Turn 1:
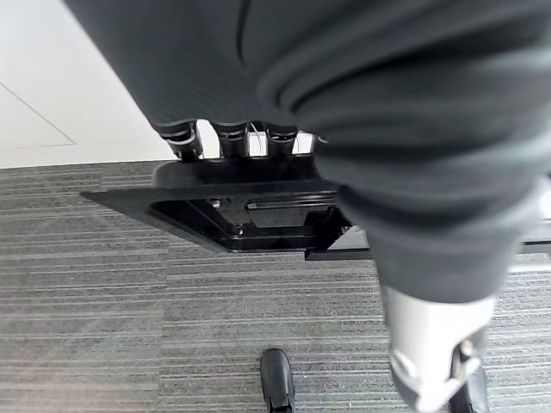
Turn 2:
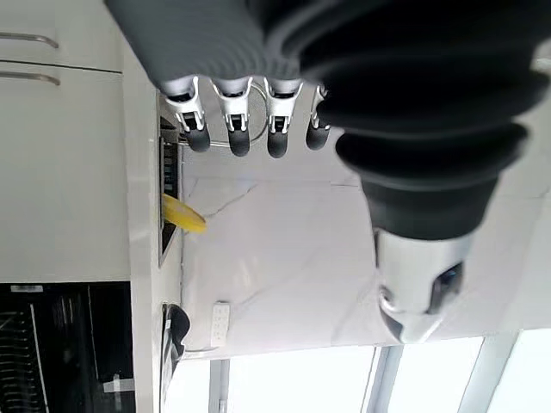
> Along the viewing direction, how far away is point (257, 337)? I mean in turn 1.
About 65.4 cm.
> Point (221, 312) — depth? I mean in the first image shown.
The camera is 66.6 cm from point (221, 312).
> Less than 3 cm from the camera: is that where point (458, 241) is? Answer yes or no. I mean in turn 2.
No
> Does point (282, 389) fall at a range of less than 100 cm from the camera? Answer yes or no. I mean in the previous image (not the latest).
Yes
